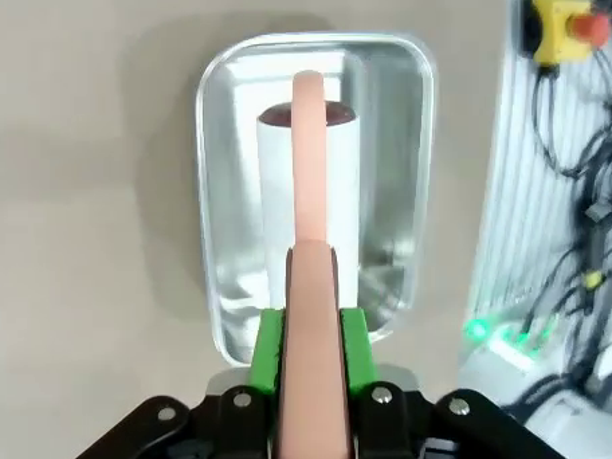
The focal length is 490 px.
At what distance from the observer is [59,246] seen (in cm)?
25.4

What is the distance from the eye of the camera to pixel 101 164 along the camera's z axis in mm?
247

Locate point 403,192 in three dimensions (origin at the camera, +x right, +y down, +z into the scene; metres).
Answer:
(0.058, -0.022, 0.285)

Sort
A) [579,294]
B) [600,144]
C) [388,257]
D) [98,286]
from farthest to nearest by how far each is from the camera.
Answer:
[579,294] > [600,144] > [388,257] > [98,286]

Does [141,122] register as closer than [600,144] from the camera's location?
Yes

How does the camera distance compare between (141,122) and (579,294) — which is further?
(579,294)

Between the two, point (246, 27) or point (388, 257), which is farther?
point (388, 257)

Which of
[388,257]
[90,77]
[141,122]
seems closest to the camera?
[90,77]

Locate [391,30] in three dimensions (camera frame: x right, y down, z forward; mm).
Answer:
(54, -125, 286)

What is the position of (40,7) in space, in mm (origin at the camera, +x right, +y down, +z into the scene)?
(-132, -109, 199)

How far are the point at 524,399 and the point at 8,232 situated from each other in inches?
24.78

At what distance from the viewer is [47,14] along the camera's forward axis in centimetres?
20.2

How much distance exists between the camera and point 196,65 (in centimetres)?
24.6

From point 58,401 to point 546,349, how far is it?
2.086 ft

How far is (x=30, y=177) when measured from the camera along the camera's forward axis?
9.13 inches

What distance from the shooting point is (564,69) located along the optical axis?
0.564 m

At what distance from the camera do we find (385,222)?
0.307 meters

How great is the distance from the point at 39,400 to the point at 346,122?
10.83 inches

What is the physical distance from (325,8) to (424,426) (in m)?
0.234

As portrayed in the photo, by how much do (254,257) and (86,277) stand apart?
106 mm

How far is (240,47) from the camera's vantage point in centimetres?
19.7

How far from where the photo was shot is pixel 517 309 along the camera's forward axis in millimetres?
693
